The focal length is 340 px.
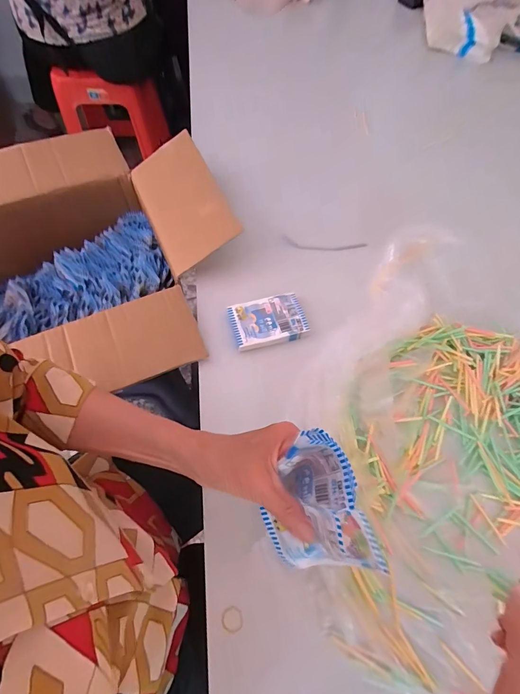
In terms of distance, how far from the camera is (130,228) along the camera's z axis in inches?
25.67

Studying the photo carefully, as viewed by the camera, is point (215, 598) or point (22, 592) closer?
point (22, 592)

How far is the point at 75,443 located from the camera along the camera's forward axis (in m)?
0.311

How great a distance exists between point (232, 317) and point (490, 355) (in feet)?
1.174

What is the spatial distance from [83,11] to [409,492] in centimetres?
123.4

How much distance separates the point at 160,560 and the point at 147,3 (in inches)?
49.59

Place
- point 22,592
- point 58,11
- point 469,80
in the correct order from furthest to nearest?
point 469,80 > point 58,11 > point 22,592

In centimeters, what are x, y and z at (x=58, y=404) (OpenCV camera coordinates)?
(-18.1, 5.1, 30.6)

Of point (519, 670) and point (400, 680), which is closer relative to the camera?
point (519, 670)

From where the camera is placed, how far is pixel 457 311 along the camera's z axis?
0.472m

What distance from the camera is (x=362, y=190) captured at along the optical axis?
49.56 inches

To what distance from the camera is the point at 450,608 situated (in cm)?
35.4

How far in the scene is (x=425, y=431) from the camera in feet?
1.421

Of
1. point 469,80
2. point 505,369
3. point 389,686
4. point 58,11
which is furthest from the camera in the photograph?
point 469,80

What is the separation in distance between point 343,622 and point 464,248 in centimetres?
49.4

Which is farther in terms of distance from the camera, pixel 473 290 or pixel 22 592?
pixel 473 290

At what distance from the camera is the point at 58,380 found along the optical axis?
32.0 centimetres

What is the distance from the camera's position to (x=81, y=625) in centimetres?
22.3

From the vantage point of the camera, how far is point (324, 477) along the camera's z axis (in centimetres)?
26.3

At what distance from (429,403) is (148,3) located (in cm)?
119.2

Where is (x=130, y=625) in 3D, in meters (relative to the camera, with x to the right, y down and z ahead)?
(-0.112, 0.241, 0.294)

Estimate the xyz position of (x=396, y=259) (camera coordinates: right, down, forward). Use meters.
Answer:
(0.205, -0.131, 0.509)

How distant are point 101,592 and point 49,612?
4.7 centimetres
